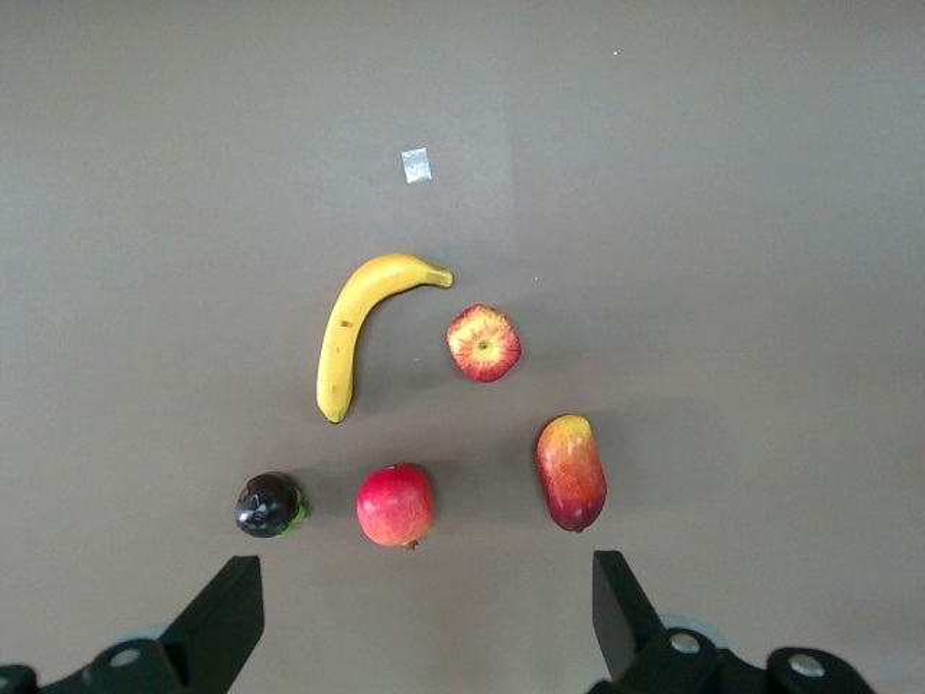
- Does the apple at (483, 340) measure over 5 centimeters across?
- yes
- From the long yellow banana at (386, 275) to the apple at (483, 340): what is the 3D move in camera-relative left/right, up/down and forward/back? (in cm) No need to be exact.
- right by 9 centimeters / down by 6 centimeters / back by 2 centimeters
